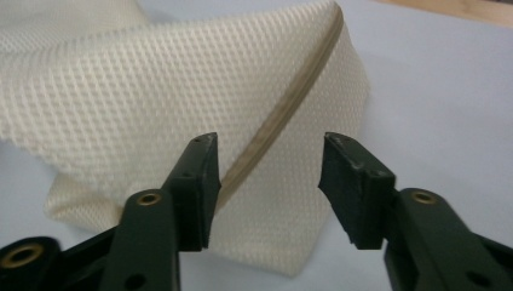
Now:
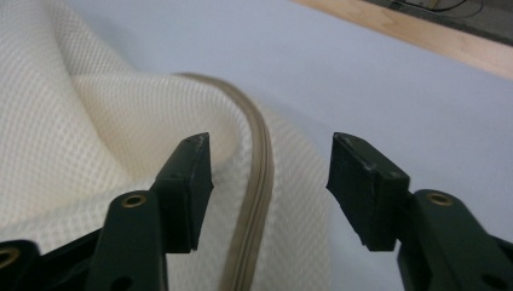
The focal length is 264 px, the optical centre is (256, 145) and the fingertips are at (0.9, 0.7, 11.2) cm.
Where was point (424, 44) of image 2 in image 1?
[430, 9]
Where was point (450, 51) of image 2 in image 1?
[455, 13]
